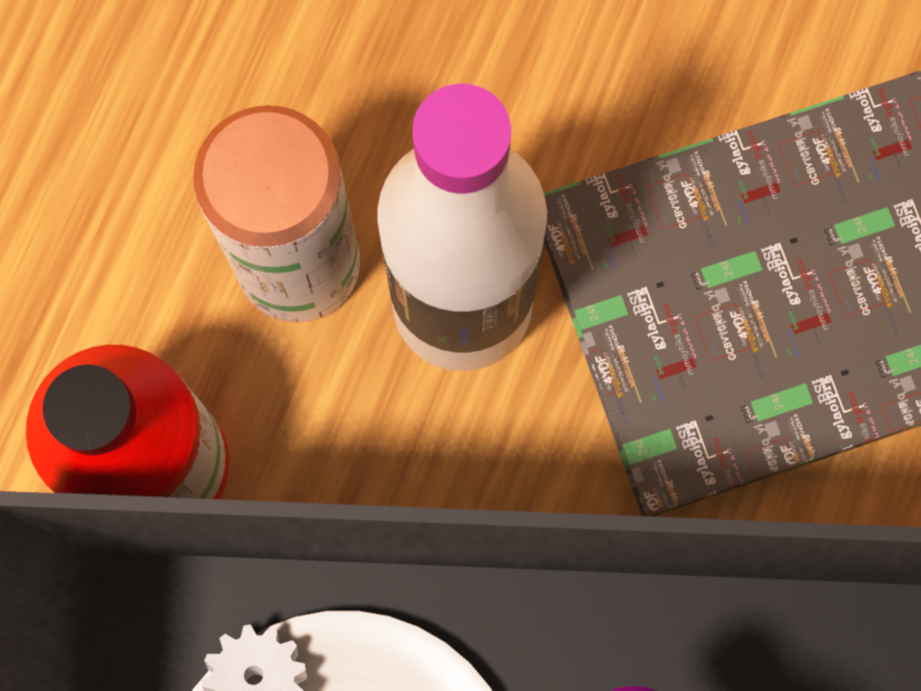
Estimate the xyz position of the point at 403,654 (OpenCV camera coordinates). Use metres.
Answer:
(-0.023, 0.125, 0.727)

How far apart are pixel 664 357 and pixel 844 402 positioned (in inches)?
3.02

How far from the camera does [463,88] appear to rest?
549mm

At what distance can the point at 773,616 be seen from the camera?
742 millimetres

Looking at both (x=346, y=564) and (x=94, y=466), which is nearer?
(x=94, y=466)

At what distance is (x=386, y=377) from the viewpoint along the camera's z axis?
766 mm

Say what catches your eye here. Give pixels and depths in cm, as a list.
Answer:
- bottle (124, 429): 62.0 cm
- gear (254, 661): 70.8 cm

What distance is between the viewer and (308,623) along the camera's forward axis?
72.8 cm

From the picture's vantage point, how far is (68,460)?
639mm

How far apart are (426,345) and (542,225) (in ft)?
0.377

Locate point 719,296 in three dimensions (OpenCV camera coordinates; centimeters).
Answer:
(10.8, -2.1, 75.5)

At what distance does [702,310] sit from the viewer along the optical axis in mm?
753

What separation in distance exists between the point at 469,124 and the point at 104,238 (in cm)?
28.1

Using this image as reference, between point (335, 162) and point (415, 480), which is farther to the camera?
point (415, 480)

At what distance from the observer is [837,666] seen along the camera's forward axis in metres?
0.738

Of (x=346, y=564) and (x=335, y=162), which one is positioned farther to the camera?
(x=346, y=564)

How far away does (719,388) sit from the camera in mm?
747

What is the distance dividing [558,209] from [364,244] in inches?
3.36
